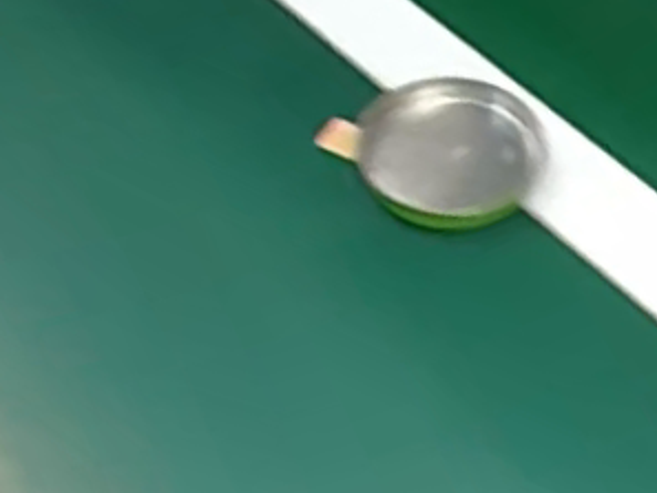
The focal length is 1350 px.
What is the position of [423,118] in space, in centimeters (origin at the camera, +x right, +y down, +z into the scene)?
(3.5, -4.8, 50.2)

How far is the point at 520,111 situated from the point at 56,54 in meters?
0.28

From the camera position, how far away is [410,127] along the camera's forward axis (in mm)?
502

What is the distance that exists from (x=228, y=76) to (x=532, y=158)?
0.19 meters

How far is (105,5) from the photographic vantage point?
0.65 m

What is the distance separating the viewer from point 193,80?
0.65 meters

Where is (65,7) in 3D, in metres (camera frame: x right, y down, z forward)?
(-0.127, -0.115, 0.658)

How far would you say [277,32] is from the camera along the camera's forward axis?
579 mm

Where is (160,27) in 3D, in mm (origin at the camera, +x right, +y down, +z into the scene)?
(-79, -103, 641)

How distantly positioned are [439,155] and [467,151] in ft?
0.04

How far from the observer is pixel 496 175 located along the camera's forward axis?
49.9 centimetres

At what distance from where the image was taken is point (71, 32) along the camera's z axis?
664mm

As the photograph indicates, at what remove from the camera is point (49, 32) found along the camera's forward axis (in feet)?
2.20

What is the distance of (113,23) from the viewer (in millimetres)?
652

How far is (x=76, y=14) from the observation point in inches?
25.80
